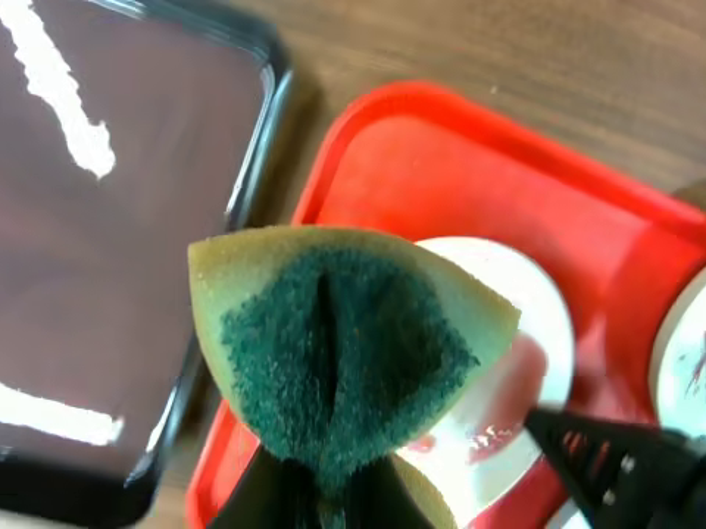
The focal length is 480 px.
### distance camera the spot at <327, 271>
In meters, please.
Approximately 0.070 meters.

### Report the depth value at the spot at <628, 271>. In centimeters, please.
Roughly 30.2 centimeters from the viewpoint.

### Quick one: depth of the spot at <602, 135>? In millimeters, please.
The camera is 284 millimeters from the spot at <602, 135>.

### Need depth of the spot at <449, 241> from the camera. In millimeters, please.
Roughly 268 millimeters from the viewpoint.

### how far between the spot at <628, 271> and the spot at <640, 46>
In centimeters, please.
About 13.0 centimeters.

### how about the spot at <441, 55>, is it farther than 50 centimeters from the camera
nope

